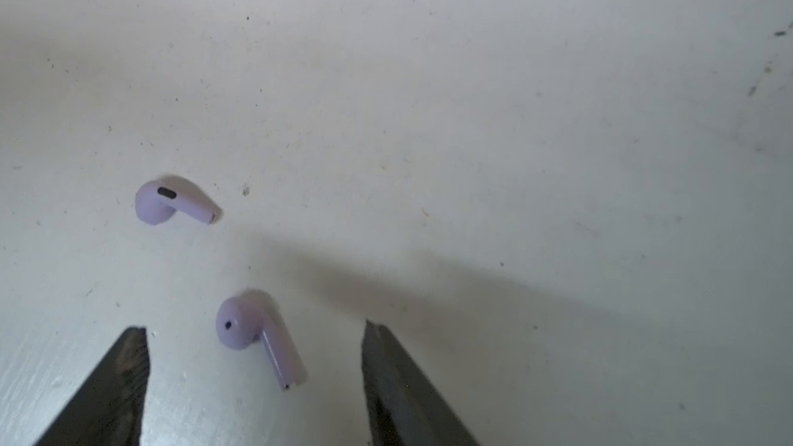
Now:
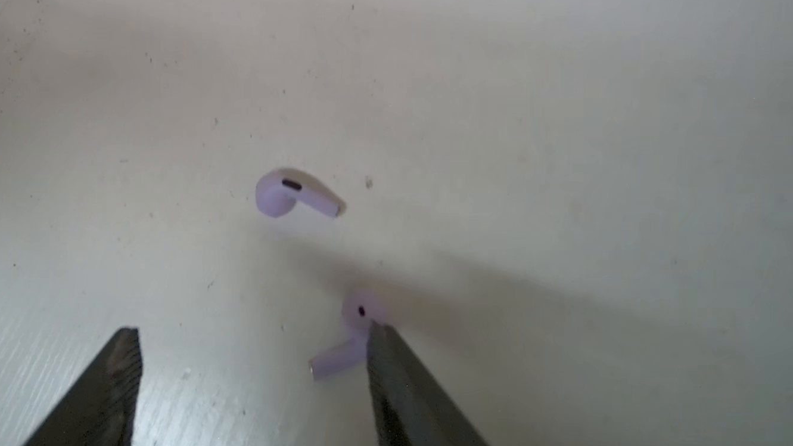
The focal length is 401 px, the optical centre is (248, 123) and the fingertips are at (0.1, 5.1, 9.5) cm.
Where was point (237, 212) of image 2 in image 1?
[121, 219]
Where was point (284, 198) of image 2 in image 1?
[161, 206]
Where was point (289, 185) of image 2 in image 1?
[165, 193]
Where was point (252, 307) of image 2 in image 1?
[126, 314]
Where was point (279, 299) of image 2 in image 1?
[152, 305]
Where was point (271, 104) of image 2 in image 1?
[162, 112]
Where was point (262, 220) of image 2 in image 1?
[142, 228]
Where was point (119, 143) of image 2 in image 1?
[13, 151]
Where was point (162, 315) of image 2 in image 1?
[40, 323]
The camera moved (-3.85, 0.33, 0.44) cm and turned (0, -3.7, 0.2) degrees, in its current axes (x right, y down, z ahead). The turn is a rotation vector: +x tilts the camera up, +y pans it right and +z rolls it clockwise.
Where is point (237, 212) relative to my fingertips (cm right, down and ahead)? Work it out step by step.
Match in image 1: (121, 219)
Lens distortion: small
Without the rotation = (121, 219) rotated by (0, 3.7, -0.2) degrees = (149, 218)
Parallax in x = 149 - 237 = -88 px
Pixels from centre = 149 - 248 = -99 px
Depth = (focal length * move right - pixels from centre * move ahead) / parallax = (401 * (-3.85) - (-99) * 0.44) / (-88) = (-1543.85 - (-43.56)) / (-88) = -1500.29 / (-88) = 17.0 cm
Right of the camera ≈ -0.5 cm
Down from the camera ≈ 3.5 cm
Offset = (right, down, depth) - fingertips = (-0.5, 3.5, 17.0) - (0.1, 5.1, 9.5) = (-0.6, -1.6, 7.5) cm
Between the fingers? no
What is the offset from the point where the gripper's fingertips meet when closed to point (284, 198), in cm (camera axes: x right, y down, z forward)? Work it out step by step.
Match in image 1: (161, 206)
Lens distortion: small
Without the rotation = (161, 206) rotated by (0, 3.7, -0.2) degrees = (188, 205)
Parallax in x = 188 - 284 = -96 px
Pixels from centre = 188 - 248 = -60 px
Depth = (focal length * move right - pixels from centre * move ahead) / parallax = (401 * (-3.85) - (-60) * 0.44) / (-96) = (-1543.85 - (-26.4)) / (-96) = -1517.45 / (-96) = 15.8 cm
Right of the camera ≈ 1.4 cm
Down from the camera ≈ 2.7 cm
Offset = (right, down, depth) - fingertips = (1.4, 2.7, 15.8) - (0.1, 5.1, 9.5) = (1.3, -2.4, 6.3) cm
Between the fingers? no
